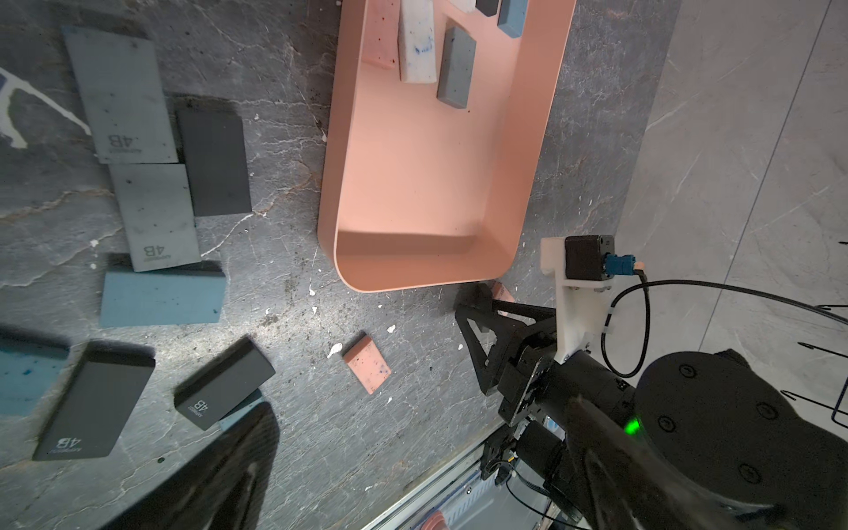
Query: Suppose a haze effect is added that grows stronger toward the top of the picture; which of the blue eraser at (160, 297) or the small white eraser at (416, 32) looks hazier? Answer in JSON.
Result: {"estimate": "the small white eraser"}
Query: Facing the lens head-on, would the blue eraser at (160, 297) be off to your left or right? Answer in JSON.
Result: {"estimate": "right"}
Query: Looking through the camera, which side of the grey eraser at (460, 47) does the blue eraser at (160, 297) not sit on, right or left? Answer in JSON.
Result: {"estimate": "right"}
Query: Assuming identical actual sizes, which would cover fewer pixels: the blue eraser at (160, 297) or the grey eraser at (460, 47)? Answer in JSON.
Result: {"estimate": "the grey eraser"}
